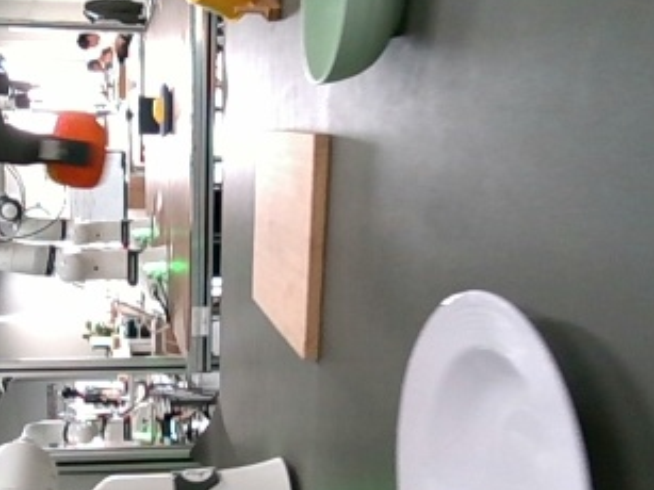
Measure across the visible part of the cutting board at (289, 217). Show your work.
True size ~ 24.0 cm
Opposite edges: (283, 338), (294, 132)
Size in pixels = sqrt((294 - 283)**2 + (338 - 132)**2) = 206 px
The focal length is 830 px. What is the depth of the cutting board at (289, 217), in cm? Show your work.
Depth = focal length * true size / size in pixels = 830 * 24.0 / 206 = 96.7 cm
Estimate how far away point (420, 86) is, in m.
0.590
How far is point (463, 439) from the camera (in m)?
0.491
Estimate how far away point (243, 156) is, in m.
1.331
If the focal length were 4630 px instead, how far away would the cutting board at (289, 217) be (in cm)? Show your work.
Depth = focal length * true size / size in pixels = 4630 * 24.0 / 206 = 539.4 cm
